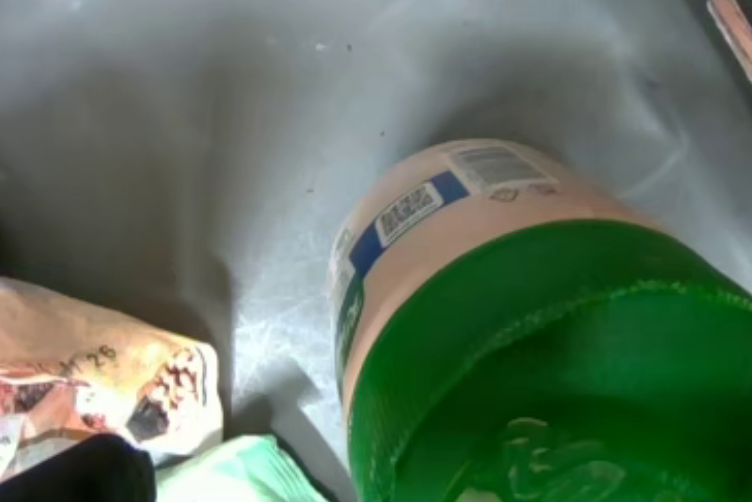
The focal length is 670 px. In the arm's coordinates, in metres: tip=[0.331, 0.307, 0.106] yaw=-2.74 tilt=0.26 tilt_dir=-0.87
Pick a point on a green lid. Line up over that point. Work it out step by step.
Green lid: pixel (589, 420)
Spot straight below the gripper: (458, 476)
Offset right in the picture ≈ 0.016 m
Offset up in the picture ≈ 0.013 m
Picture right, in the arm's axes = (cos(yaw), sin(yaw)) = (cos(-2.74), sin(-2.74)) = (-0.920, -0.391)
Picture up, in the arm's axes = (-sin(yaw), cos(yaw)) = (0.391, -0.920)
Move = offset right × picture right + offset up × picture up = 0.016 × (-0.920, -0.391) + 0.013 × (0.391, -0.920) = (-0.010, -0.018) m
New position = tip + move = (0.331, 0.307) + (-0.010, -0.018) = (0.321, 0.289) m
Distance to move = √((-0.010)² + (-0.018)²) = 0.021 m
Lined up to begin with (within 0.02 m)? 0.021 ≥ 0.02, so no
